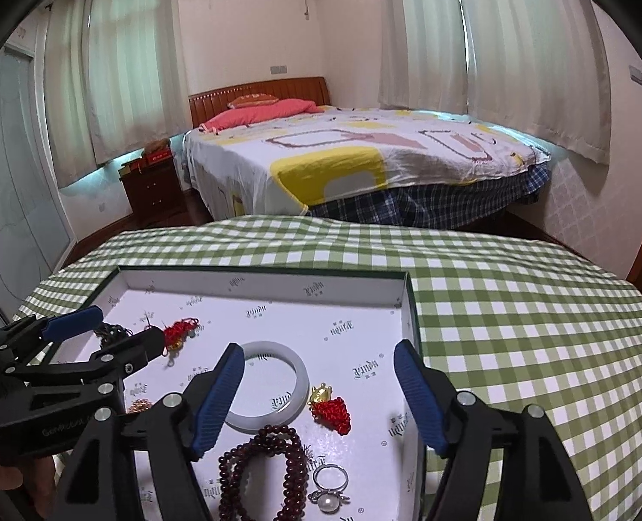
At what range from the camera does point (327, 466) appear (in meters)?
0.112

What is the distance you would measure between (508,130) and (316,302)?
1.521 m

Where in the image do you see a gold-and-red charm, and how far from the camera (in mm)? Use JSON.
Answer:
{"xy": [328, 405], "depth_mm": 138}

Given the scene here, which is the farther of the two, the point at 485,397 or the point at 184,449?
the point at 485,397

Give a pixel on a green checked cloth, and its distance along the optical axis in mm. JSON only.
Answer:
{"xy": [519, 308], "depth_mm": 194}

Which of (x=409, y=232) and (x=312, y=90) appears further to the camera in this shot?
(x=312, y=90)

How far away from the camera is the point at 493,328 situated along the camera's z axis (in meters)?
0.181

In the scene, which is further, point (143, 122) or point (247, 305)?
point (143, 122)

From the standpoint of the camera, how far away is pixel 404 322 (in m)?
0.183

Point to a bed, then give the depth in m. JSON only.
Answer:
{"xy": [361, 167], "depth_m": 0.443}

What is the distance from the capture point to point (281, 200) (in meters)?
0.399

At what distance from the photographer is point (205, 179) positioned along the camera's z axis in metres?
0.999

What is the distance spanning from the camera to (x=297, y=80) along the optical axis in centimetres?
214.2

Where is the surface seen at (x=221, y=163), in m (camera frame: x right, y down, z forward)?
(-0.266, -0.267, 0.645)

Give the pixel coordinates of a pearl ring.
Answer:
(331, 488)

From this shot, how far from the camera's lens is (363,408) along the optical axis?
0.469 ft

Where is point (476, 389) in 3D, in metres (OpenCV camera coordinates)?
(0.107, 0.086, 0.141)

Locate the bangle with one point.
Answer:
(283,398)

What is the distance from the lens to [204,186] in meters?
1.104

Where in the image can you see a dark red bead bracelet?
[262, 480]

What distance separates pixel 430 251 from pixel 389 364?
0.156 m

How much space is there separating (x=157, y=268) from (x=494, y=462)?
0.338 metres

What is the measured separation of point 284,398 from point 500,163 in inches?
37.75
